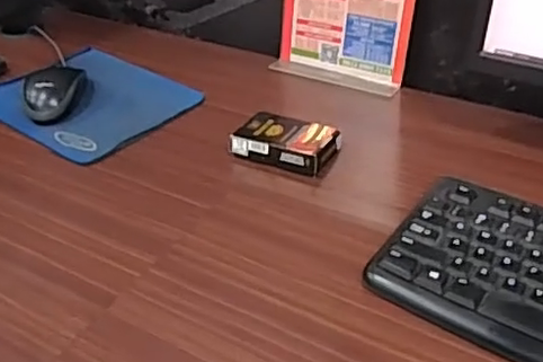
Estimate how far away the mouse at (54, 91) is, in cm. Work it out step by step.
Endpoints: (21, 88), (86, 88)
Actual size ≈ 7.1 cm
Apparent size = 86 − 21 = 65 px
Focal length ≈ 680 px
Distance = focal length × actual size ÷ apparent size = 680 × 7.1 ÷ 65 = 74.3 cm
